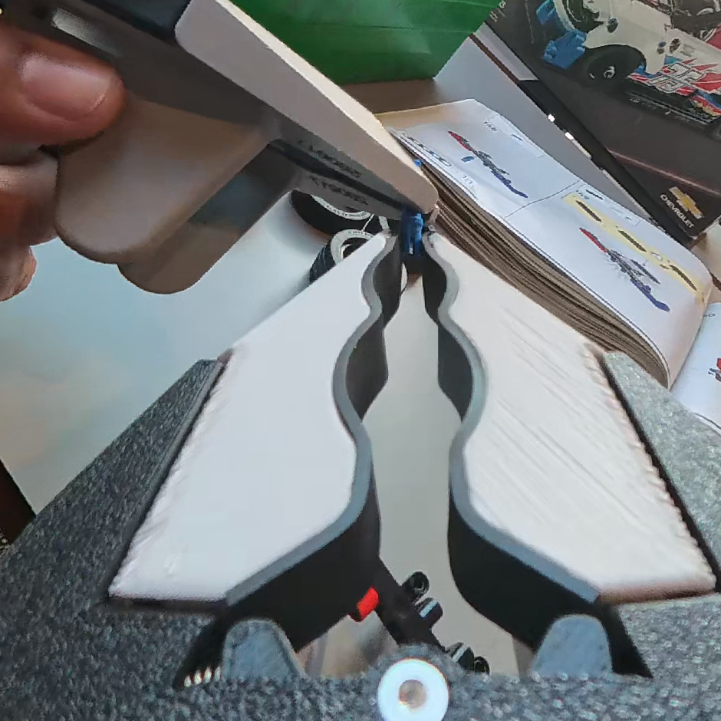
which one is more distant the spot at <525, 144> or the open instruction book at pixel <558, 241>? The spot at <525, 144>, by depth.
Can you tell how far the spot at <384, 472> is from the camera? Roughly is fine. About 255 millimetres.
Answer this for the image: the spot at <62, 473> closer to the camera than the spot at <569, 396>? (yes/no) No
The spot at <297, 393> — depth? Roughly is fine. The camera is 91 millimetres from the spot at <297, 393>.
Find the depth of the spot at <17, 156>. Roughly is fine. Around 147 millimetres.
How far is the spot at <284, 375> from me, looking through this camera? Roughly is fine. 94 millimetres.
